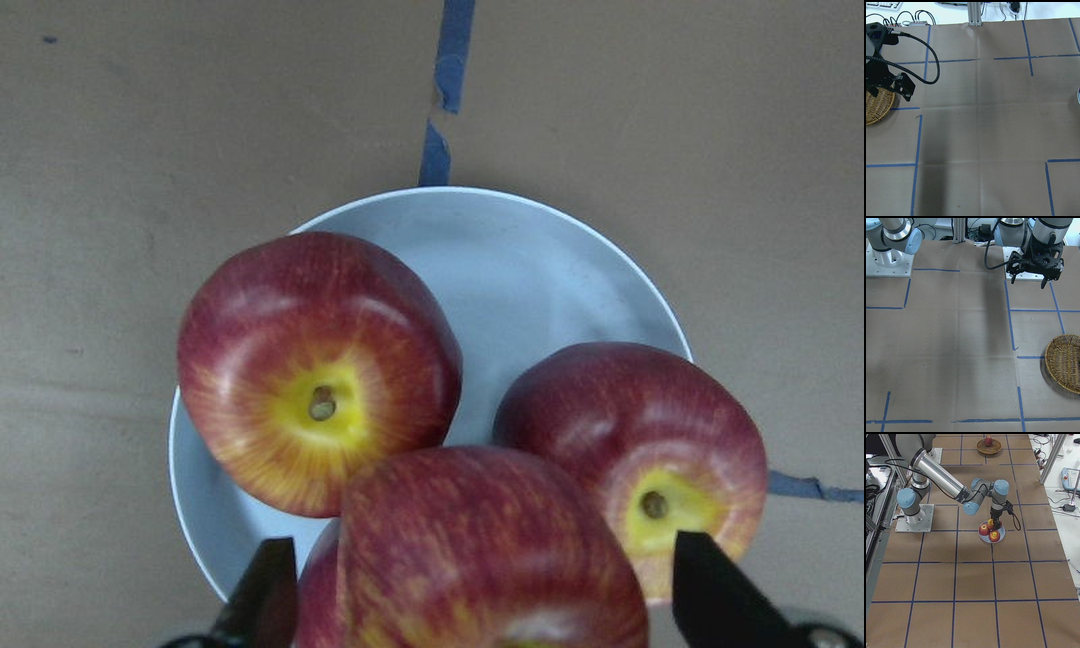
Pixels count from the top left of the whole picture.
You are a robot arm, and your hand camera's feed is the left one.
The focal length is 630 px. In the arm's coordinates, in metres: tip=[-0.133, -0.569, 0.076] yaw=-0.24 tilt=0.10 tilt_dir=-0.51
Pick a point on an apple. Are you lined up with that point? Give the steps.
Apple: at (486, 542)
Spot straight below the gripper: (448, 453)
Error right in the picture ≈ -0.005 m (measured in the arm's xy plane; from this camera angle, the point appears right of the landing spot)
Error up in the picture ≈ 0.025 m (measured in the arm's xy plane; from this camera angle, the point appears below the landing spot)
Picture right, in the arm's axes = (cos(yaw), sin(yaw)) = (cos(-0.24), sin(-0.24)) = (0.971, -0.238)
Picture up, in the arm's axes = (-sin(yaw), cos(yaw)) = (0.238, 0.971)
Move = error right × picture right + error up × picture up = -0.005 × (0.971, -0.238) + 0.025 × (0.238, 0.971) = (0.001, 0.025) m
Goal = tip + move = (-0.133, -0.569) + (0.001, 0.025) = (-0.132, -0.544) m
Length of the move = √(0.001² + 0.025²) = 0.025 m
Lined up (within 0.02 m)? 0.025 ≥ 0.02, so no
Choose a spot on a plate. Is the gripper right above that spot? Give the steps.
Plate: at (527, 271)
Spot straight below the gripper: (448, 453)
Error right in the picture ≈ 0.028 m
Error up in the picture ≈ 0.069 m
Picture right, in the arm's axes = (cos(yaw), sin(yaw)) = (cos(-0.24), sin(-0.24)) = (0.971, -0.238)
Picture up, in the arm's axes = (-sin(yaw), cos(yaw)) = (0.238, 0.971)
Move = error right × picture right + error up × picture up = 0.028 × (0.971, -0.238) + 0.069 × (0.238, 0.971) = (0.044, 0.060) m
Goal = tip + move = (-0.133, -0.569) + (0.044, 0.060) = (-0.089, -0.509) m
Length of the move = √(0.044² + 0.060²) = 0.074 m
Lined up (within 0.02 m)? 0.074 ≥ 0.02, so no
